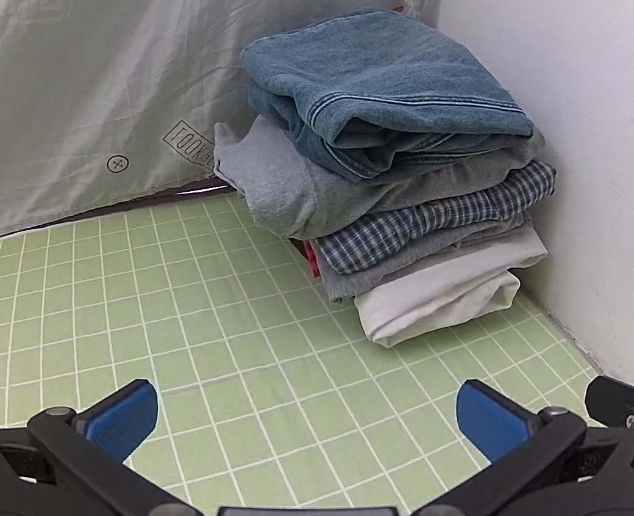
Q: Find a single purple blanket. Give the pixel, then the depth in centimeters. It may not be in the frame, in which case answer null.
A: null
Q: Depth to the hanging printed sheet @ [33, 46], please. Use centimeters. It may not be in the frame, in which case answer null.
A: 42.3 cm.
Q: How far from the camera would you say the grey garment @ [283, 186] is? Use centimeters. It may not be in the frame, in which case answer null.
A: 35.5 cm.
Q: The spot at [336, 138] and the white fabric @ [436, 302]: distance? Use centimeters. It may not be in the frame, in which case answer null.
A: 18.2 cm.
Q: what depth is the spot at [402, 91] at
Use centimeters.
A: 36.7 cm.
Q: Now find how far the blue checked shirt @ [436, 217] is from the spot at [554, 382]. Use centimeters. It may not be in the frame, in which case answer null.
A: 21.7 cm.
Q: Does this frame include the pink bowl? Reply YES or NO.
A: NO.
